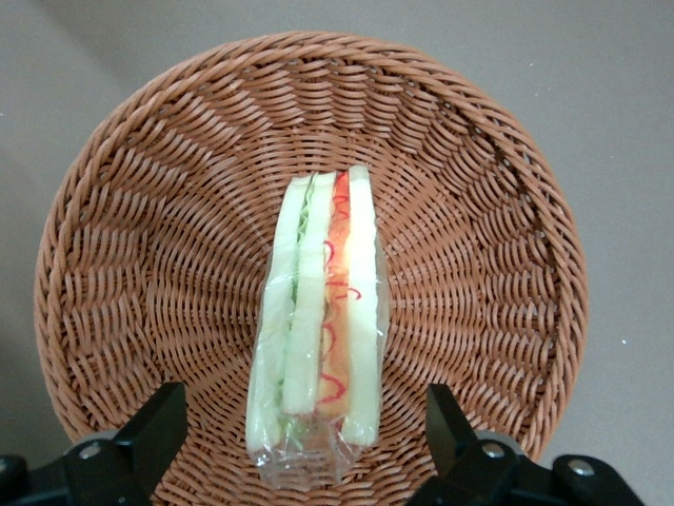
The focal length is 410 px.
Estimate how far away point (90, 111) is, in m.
0.259
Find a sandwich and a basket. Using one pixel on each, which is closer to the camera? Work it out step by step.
Sandwich: at (321, 306), depth: about 17.2 cm
Basket: at (137, 264), depth: about 25.2 cm
Comparison: 17.2 < 25.2
Closer: sandwich
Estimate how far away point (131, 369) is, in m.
0.247
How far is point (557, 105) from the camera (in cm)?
26.1
